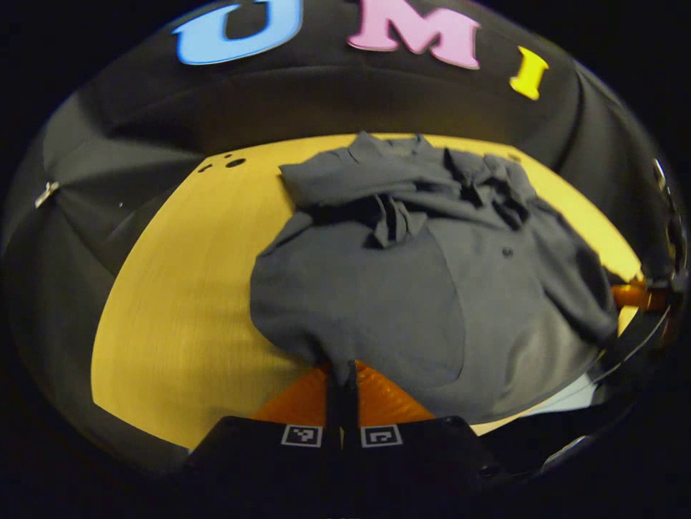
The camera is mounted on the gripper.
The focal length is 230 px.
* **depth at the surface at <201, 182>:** 0.44 m
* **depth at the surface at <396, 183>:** 0.27 m
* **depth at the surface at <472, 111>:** 0.48 m
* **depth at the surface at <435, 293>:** 0.21 m
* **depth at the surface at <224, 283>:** 0.24 m
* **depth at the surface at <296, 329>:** 0.18 m
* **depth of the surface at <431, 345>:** 0.17 m
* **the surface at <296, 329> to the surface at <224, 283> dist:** 0.12 m
